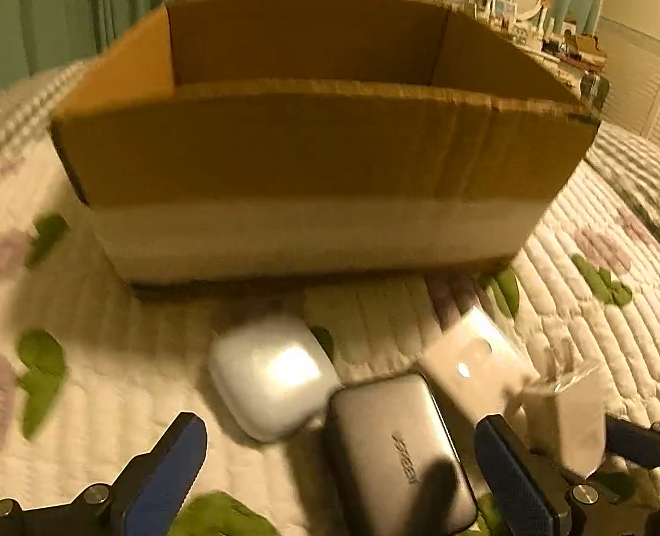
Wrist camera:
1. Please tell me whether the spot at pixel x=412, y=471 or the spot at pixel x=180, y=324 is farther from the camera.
the spot at pixel x=180, y=324
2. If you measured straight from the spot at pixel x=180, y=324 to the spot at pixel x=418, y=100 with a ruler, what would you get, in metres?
about 0.139 m
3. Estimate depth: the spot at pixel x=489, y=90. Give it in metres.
about 0.208 m
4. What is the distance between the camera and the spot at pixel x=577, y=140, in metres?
about 0.128 m
